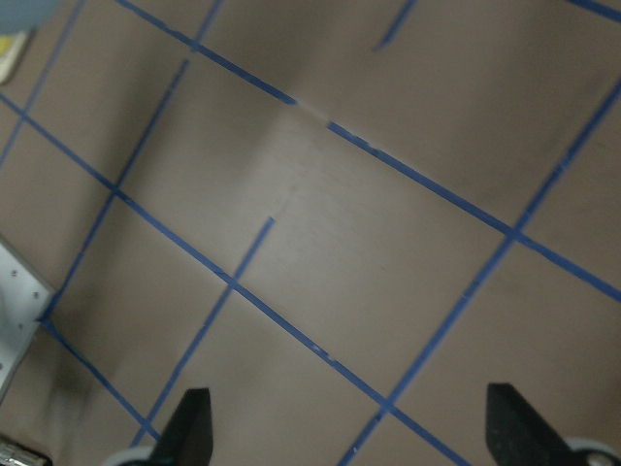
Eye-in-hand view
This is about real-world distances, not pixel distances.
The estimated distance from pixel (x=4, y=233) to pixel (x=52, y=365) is 239mm.
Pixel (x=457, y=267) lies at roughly 499mm from the camera.
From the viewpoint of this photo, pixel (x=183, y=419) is 124mm away.
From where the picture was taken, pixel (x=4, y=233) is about 751mm away.
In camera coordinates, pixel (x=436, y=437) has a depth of 501mm.
